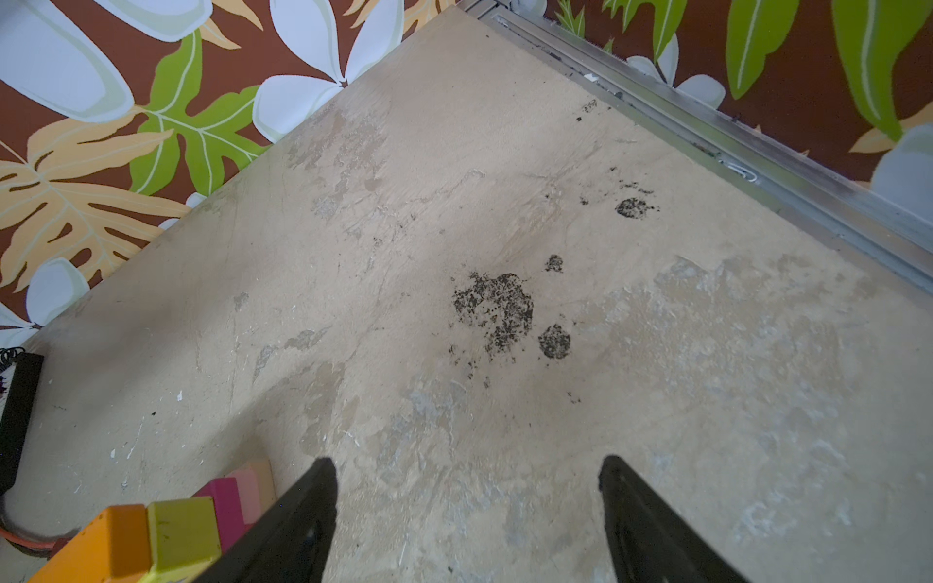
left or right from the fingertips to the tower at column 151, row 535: Left
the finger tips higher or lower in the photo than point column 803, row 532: Higher
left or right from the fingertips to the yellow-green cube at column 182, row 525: Left
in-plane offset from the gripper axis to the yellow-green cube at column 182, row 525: 13 centimeters left and 8 centimeters down
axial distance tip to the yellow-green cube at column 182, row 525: 3 centimeters
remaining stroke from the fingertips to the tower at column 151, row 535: 2 centimeters
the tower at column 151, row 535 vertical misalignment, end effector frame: 7 centimeters down
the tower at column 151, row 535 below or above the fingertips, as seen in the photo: Below
